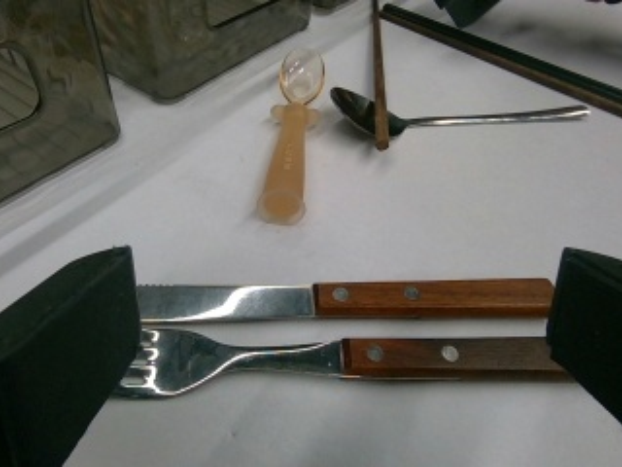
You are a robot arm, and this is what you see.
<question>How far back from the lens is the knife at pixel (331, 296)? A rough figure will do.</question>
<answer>In camera coordinates, the knife at pixel (331, 296) has a depth of 16 cm.</answer>
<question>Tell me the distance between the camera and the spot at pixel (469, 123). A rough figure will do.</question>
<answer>The distance between the lens and the spot at pixel (469, 123) is 26 cm.</answer>
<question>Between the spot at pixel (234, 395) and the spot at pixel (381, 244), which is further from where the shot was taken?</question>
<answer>Comparing the spot at pixel (234, 395) and the spot at pixel (381, 244), the more distant object is the spot at pixel (381, 244).</answer>
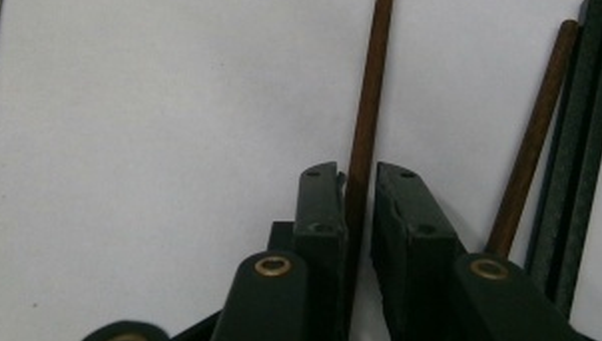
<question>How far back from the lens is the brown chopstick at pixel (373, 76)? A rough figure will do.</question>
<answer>In camera coordinates, the brown chopstick at pixel (373, 76) has a depth of 12 cm.</answer>
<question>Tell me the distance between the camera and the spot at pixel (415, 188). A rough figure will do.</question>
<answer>The distance between the lens and the spot at pixel (415, 188) is 8 cm.</answer>
